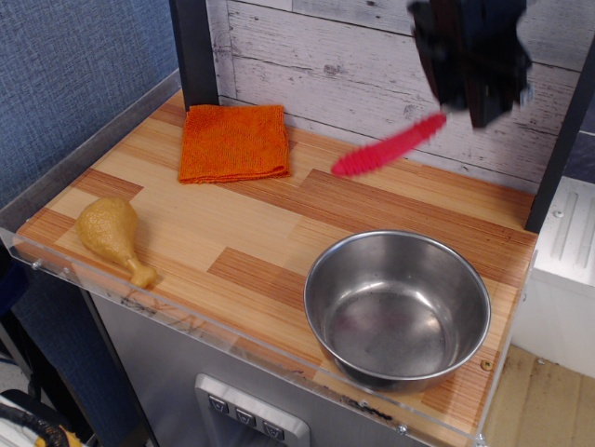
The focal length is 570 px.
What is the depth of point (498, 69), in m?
0.328
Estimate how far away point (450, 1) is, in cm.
30.8
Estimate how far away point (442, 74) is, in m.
0.378
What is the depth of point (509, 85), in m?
0.325
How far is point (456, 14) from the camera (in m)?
0.311
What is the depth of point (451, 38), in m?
0.332
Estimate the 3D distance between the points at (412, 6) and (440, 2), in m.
0.051
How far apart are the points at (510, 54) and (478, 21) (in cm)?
2.7
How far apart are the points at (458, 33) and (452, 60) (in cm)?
4.1
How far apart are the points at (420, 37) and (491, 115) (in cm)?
7.0
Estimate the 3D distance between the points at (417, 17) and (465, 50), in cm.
4.8
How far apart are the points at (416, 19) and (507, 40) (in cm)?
7.4
